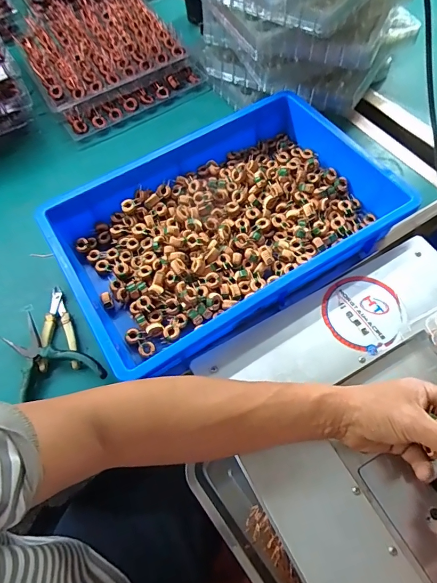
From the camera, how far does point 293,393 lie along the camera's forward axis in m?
0.368

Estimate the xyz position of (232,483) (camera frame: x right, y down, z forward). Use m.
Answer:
(0.020, 0.270, 0.531)

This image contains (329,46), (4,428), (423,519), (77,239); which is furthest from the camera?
(329,46)

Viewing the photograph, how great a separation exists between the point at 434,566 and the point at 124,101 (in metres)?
0.806

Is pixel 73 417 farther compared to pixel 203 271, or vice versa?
pixel 203 271

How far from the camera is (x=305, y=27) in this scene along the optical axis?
0.542 meters

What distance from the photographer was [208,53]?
0.704 metres

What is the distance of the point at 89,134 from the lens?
0.681 meters

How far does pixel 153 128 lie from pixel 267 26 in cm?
26.1

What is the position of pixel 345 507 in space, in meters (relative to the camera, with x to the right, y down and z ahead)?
(0.123, 0.209, 0.367)

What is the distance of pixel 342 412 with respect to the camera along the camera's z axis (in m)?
0.355

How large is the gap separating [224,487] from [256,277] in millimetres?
296

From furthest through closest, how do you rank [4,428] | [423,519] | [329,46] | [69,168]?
1. [69,168]
2. [329,46]
3. [423,519]
4. [4,428]

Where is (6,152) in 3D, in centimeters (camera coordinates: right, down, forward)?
(-37.2, -24.5, 66.5)

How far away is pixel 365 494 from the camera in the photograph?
37.4 centimetres

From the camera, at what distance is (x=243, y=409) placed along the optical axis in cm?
36.1

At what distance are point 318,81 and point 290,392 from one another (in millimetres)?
542

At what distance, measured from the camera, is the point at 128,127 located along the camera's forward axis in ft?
2.298

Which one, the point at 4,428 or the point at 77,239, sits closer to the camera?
the point at 4,428

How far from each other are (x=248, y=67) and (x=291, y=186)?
269mm

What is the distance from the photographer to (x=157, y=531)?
0.484 m

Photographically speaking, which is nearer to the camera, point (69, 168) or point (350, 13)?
point (350, 13)

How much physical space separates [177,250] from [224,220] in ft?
0.280
